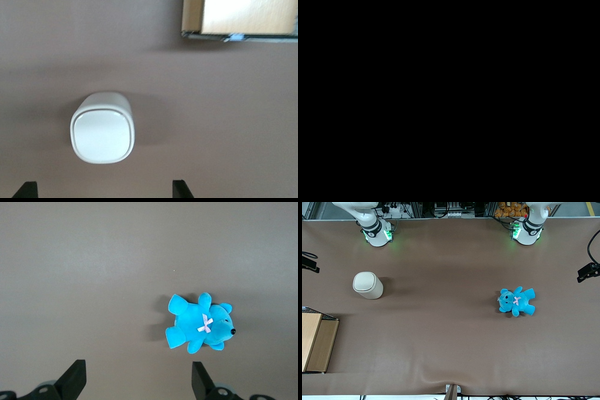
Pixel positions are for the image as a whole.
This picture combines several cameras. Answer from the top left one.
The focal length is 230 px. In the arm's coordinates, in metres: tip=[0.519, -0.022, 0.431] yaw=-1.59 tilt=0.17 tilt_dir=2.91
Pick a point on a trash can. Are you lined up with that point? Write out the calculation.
Trash can: at (102, 128)
Going straight down, the gripper lands at: (125, 69)
Gap right in the picture ≈ -0.044 m
Gap up in the picture ≈ -0.099 m
Picture right, in the arm's axes = (cos(yaw), sin(yaw)) = (cos(-1.59), sin(-1.59)) = (-0.019, -1.000)
Picture up, in the arm's axes = (-sin(yaw), cos(yaw)) = (1.000, -0.019)
Move = gap right × picture right + gap up × picture up = -0.044 × (-0.019, -1.000) + (-0.099) × (1.000, -0.019) = (-0.098, 0.046) m
New position = tip + move = (0.519, -0.022) + (-0.098, 0.046) = (0.421, 0.024) m
Length of the move = √((-0.098)² + 0.046²) = 0.108 m
Lined up (within 0.02 m)? 0.108 ≥ 0.02, so no
